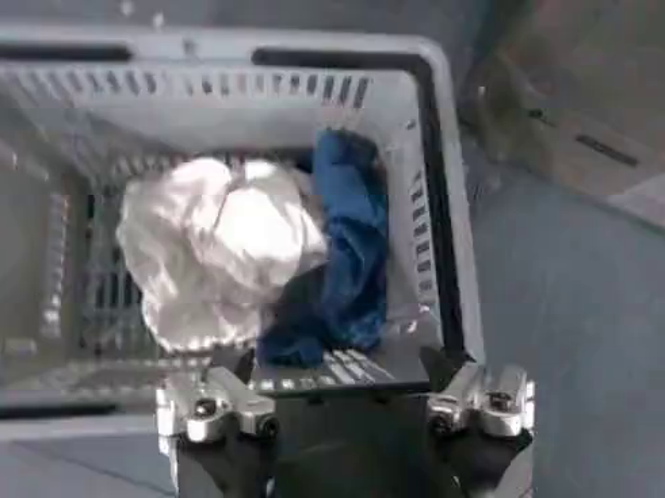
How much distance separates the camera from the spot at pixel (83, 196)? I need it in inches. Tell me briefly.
Depth: 16.3 inches.

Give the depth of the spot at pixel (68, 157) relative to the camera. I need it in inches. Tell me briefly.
15.2 inches.

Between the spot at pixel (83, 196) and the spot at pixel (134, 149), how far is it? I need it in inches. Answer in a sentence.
The distance is about 2.9 inches.

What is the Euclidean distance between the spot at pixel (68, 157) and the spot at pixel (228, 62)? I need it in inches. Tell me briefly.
Just about 7.4 inches.

